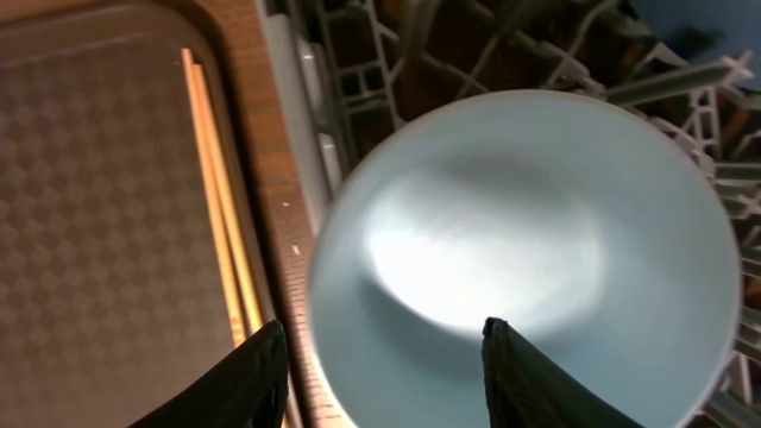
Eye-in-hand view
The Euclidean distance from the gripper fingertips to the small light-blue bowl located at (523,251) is 75 mm.
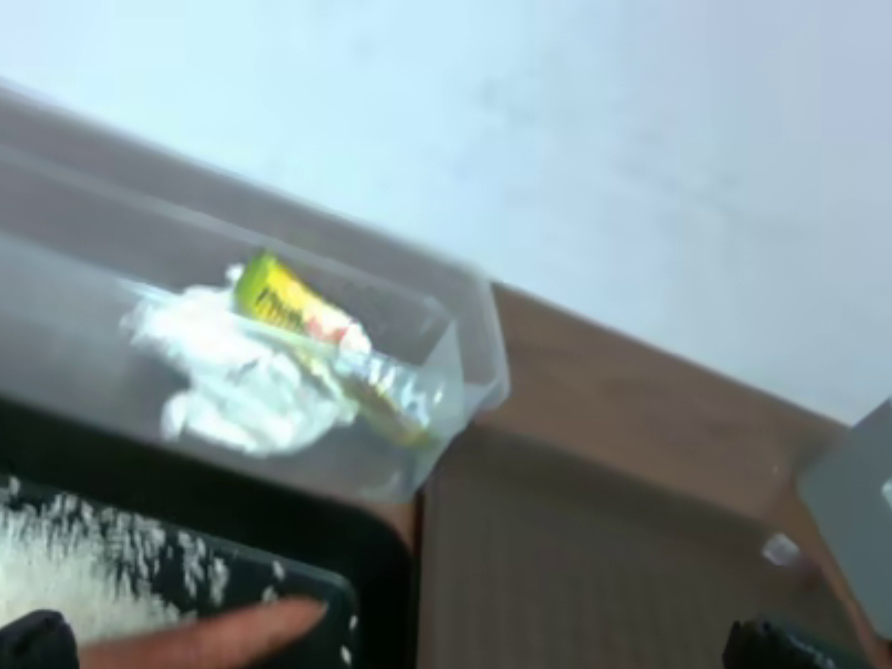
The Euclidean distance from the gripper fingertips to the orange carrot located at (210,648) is 199 mm.
